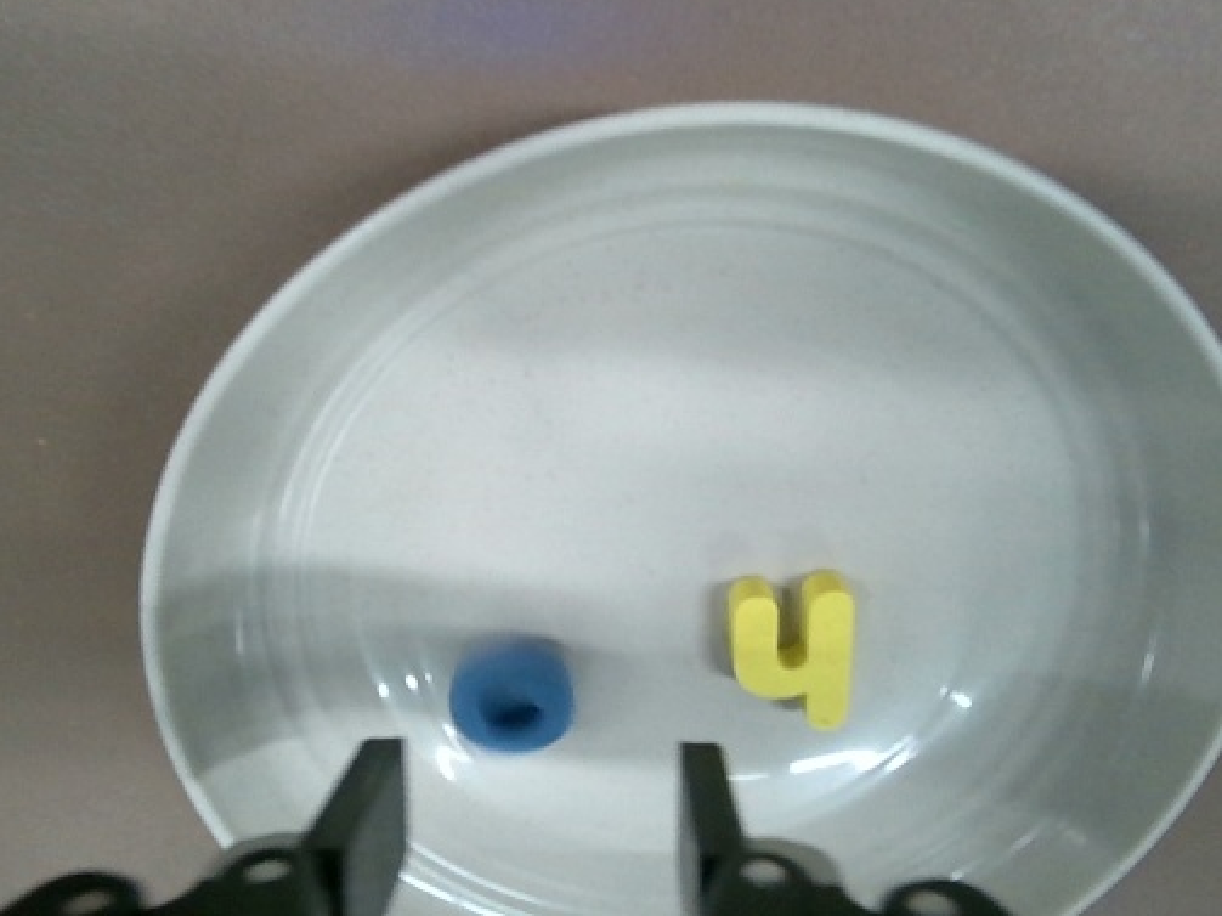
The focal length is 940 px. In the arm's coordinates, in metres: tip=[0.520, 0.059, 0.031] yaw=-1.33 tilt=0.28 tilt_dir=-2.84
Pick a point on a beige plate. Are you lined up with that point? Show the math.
Beige plate: pixel (628, 280)
Going straight down, the gripper lands at: (549, 719)
Error right in the image: about 0.016 m
Error up in the image: about 0.084 m
Image right, in the arm's axes = (cos(yaw), sin(yaw)) = (cos(-1.33), sin(-1.33)) = (0.238, -0.971)
Image up, in the arm's axes = (-sin(yaw), cos(yaw)) = (0.971, 0.238)
Move = error right * image right + error up * image up = 0.016 * (0.238, -0.971) + 0.084 * (0.971, 0.238) = (0.085, 0.004) m
Target = tip + move = (0.520, 0.059) + (0.085, 0.004) = (0.605, 0.063) m
Length of the move = sqrt(0.085^2 + 0.004^2) = 0.085 m
Lined up (within 0.02 m)? 0.085 >= 0.02, so no
